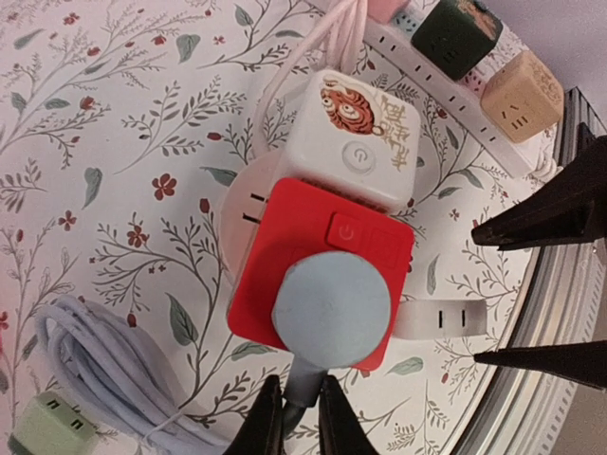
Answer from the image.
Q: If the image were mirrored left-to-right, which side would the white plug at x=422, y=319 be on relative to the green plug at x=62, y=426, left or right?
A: left
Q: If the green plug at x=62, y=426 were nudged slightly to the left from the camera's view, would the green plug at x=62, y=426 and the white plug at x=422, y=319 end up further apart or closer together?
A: further apart
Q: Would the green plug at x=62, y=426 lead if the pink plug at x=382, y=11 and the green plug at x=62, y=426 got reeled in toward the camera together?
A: yes
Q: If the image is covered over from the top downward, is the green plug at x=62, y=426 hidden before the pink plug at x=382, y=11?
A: no
